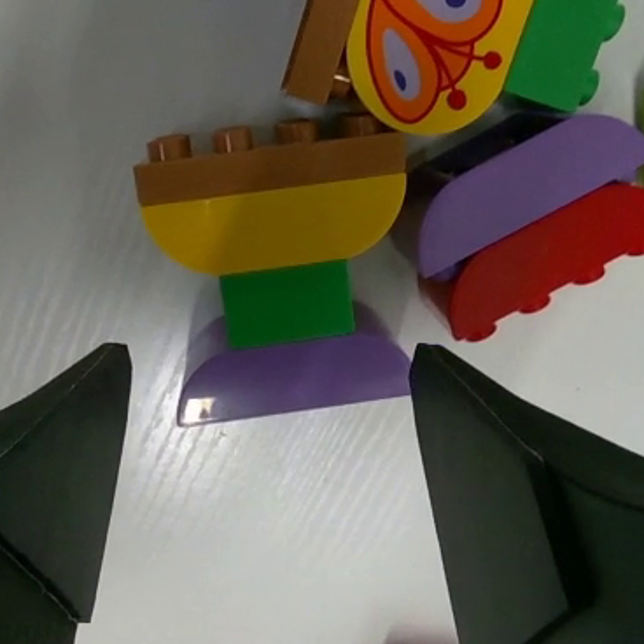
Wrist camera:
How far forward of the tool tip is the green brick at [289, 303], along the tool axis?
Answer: 2.3 cm
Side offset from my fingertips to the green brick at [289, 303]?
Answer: 0.5 cm right
